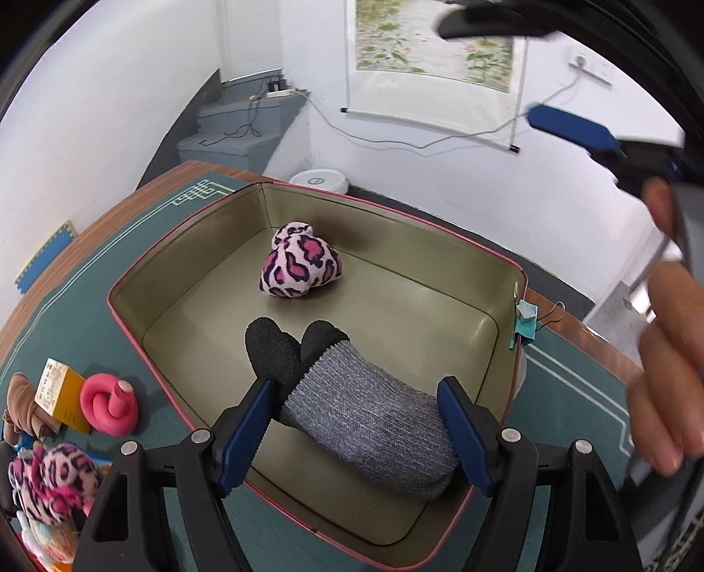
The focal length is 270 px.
more remote of the surface at (x=508, y=114) and the surface at (x=441, y=244): The surface at (x=508, y=114)
range to the grey sock: 97 mm
desk (x, y): (x=176, y=174)
pink spotted sock ball (x, y): (x=299, y=269)
the surface at (x=552, y=375) / the surface at (x=144, y=172) distance: 2169 mm
